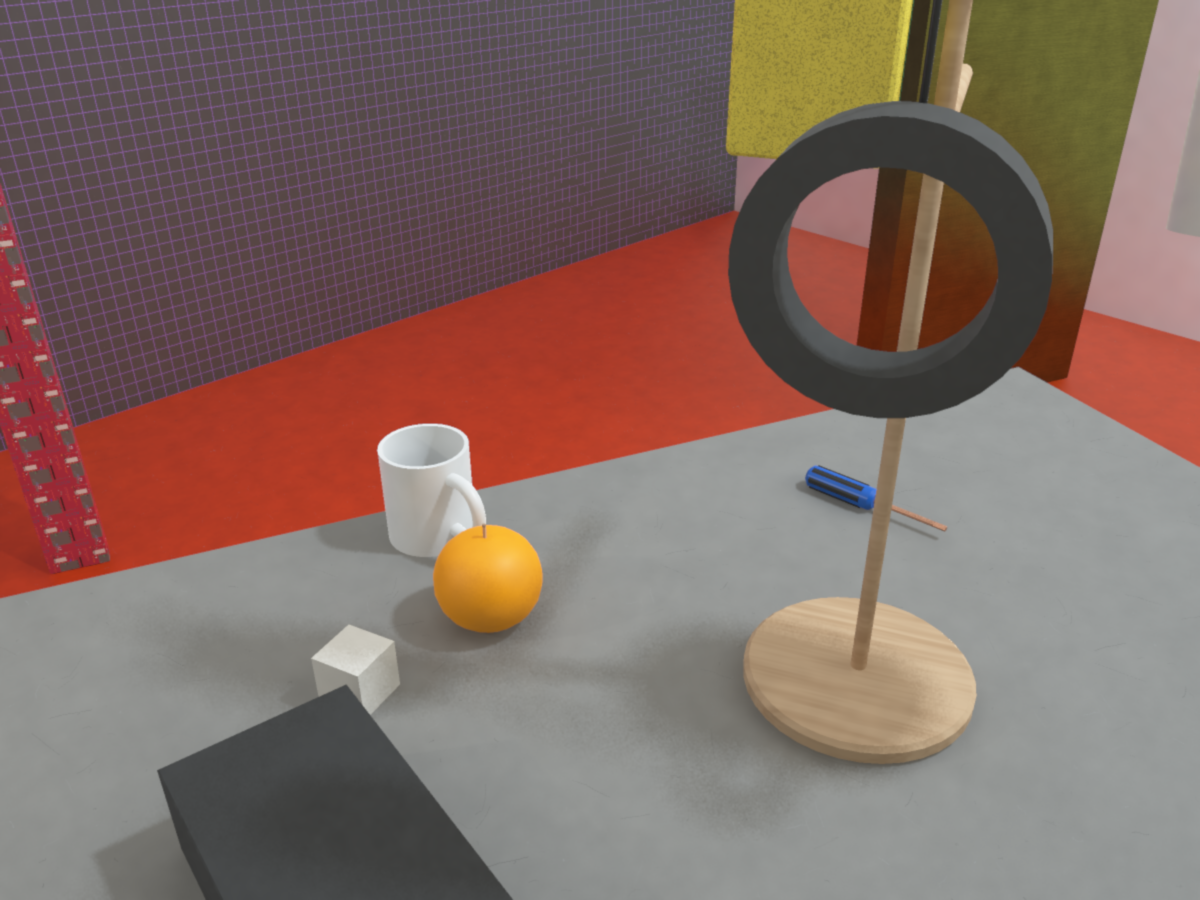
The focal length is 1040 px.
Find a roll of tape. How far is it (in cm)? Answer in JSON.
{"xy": [883, 374], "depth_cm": 38.0}
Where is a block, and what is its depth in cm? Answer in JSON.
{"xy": [358, 666], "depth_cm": 63.0}
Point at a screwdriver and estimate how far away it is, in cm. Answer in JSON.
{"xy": [853, 492], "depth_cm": 83.3}
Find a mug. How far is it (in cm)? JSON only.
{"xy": [427, 491], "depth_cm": 75.8}
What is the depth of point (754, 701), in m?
0.645
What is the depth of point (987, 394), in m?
1.012
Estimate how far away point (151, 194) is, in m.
2.853
